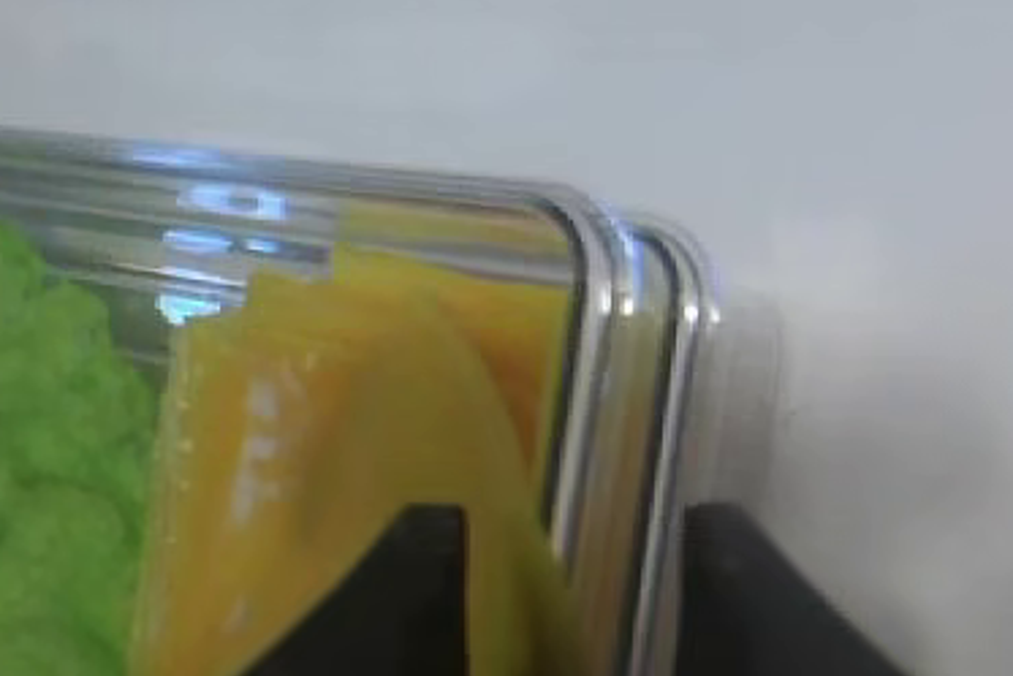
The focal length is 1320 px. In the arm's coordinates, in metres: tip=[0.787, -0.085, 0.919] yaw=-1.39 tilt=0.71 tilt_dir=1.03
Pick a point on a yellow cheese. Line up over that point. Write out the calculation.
Yellow cheese: pixel (338, 457)
Going straight down, the gripper lands at: (853, 542)
Gap right in the image ≈ -0.052 m
Gap up in the image ≈ 0.012 m
Image right, in the arm's axes = (cos(yaw), sin(yaw)) = (cos(-1.39), sin(-1.39)) = (0.180, -0.984)
Image up, in the arm's axes = (-sin(yaw), cos(yaw)) = (0.984, 0.180)
Move = gap right * image right + gap up * image up = -0.052 * (0.180, -0.984) + 0.012 * (0.984, 0.180) = (0.002, 0.053) m
Goal = tip + move = (0.787, -0.085) + (0.002, 0.053) = (0.789, -0.032) m
Distance to move = sqrt(0.002^2 + 0.053^2) = 0.053 m
Lined up before moving (within 0.02 m)? 0.053 >= 0.02, so no
